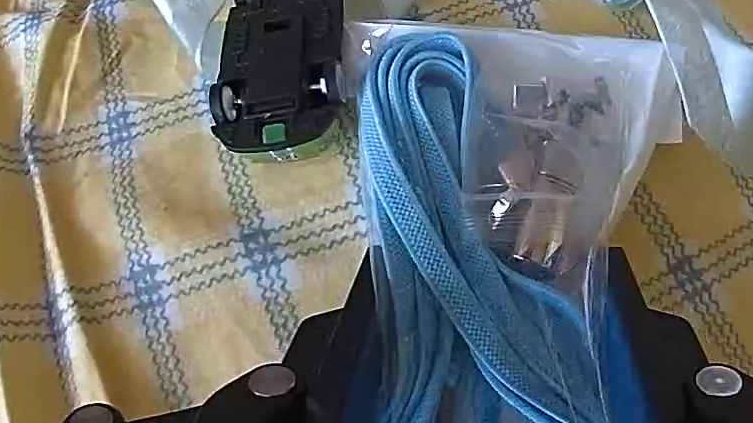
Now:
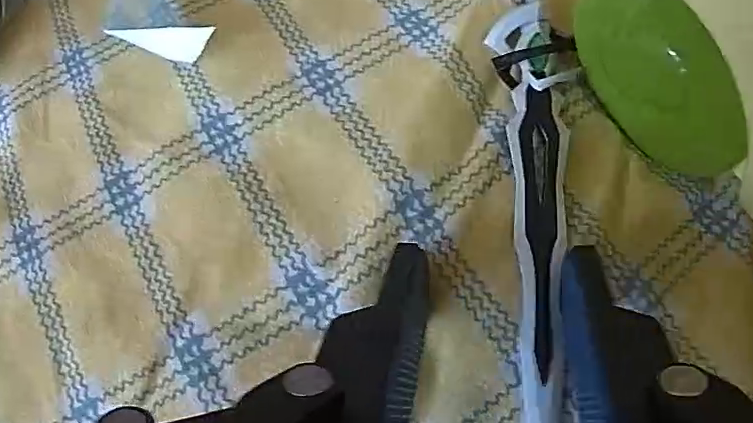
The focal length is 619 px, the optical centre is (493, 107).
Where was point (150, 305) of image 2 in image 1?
out of view
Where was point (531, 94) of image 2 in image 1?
out of view
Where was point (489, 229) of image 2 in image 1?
out of view
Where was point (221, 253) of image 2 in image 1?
hidden
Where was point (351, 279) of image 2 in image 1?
out of view
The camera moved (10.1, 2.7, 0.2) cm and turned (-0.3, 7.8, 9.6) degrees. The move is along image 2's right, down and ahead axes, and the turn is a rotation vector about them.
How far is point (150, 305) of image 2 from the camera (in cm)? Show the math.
In image 1: out of view, so can't triangulate
Depth ≈ 11.4 cm
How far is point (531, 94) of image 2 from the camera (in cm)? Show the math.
In image 1: out of view, so can't triangulate
Depth ≈ 14.9 cm
